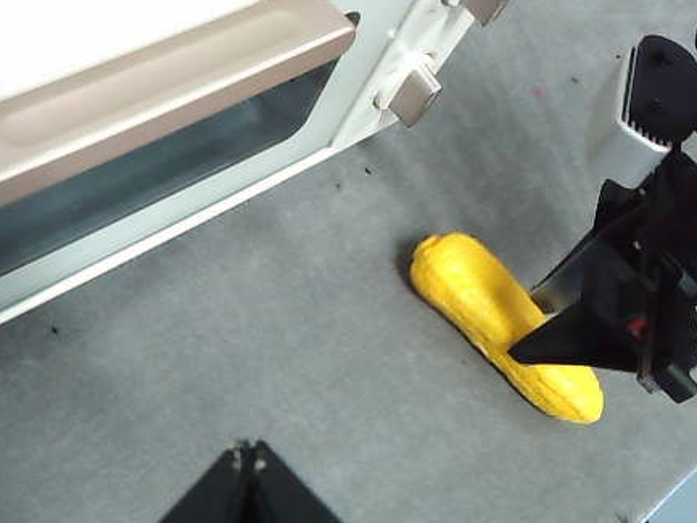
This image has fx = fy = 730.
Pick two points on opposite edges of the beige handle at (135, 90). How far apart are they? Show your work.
Real size ≈ 2.6 cm
Opposite edges: (123, 56), (153, 139)
Size in the image = sqrt((153 - 123)^2 + (139 - 56)^2) = 88 px
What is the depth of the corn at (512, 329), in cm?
39.6
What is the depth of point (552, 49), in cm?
53.8
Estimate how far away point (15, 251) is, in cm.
29.1
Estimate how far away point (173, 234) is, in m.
0.38
